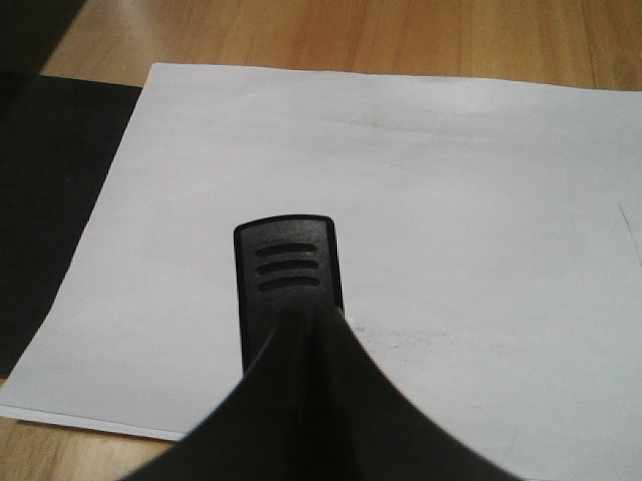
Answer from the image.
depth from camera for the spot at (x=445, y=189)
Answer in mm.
approx. 262 mm
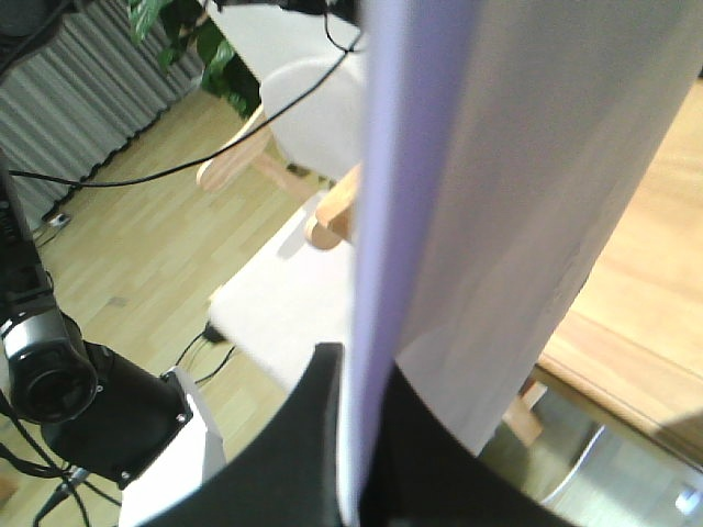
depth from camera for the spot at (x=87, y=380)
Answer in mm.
approx. 436 mm
